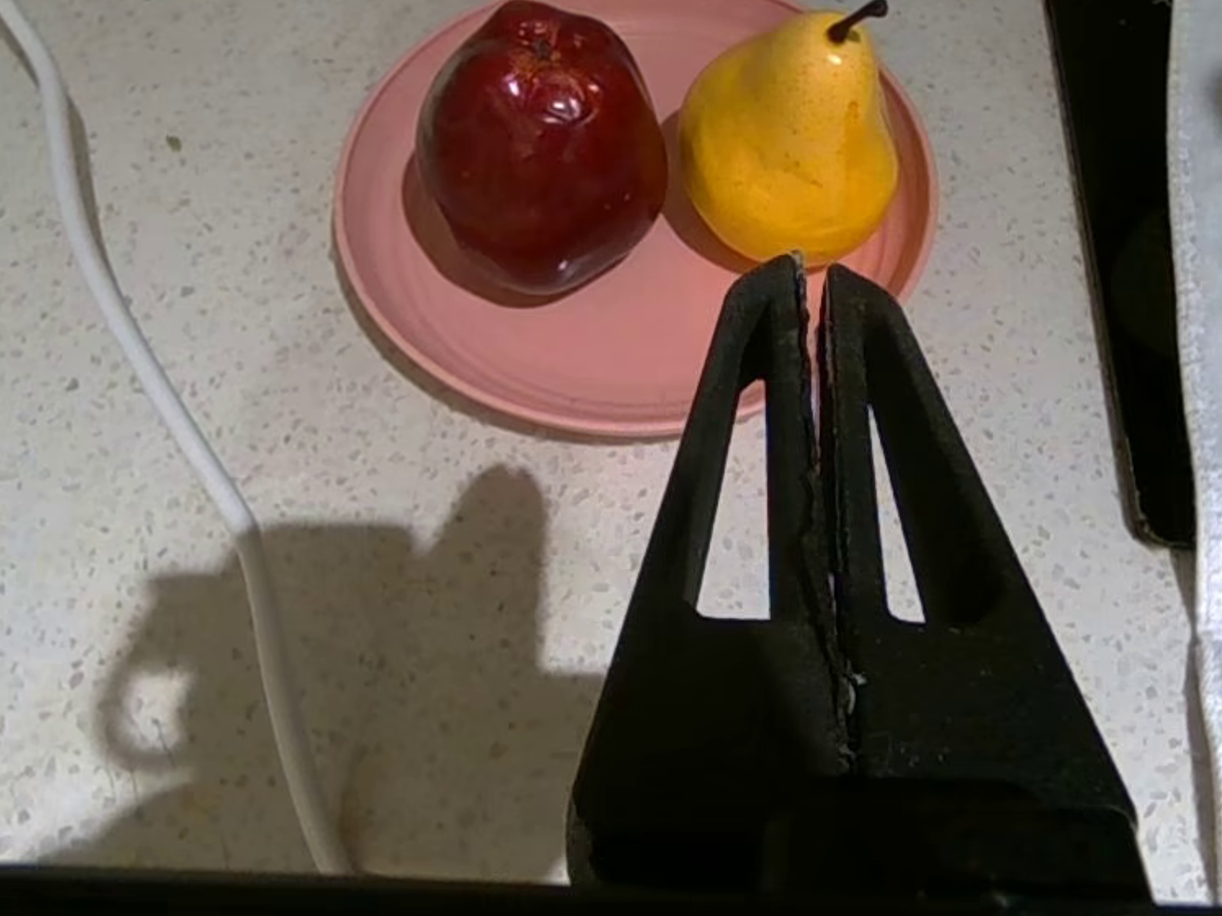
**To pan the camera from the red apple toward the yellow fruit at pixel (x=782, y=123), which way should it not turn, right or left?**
Left.

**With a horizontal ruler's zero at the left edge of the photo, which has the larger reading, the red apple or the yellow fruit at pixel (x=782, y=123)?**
The yellow fruit.

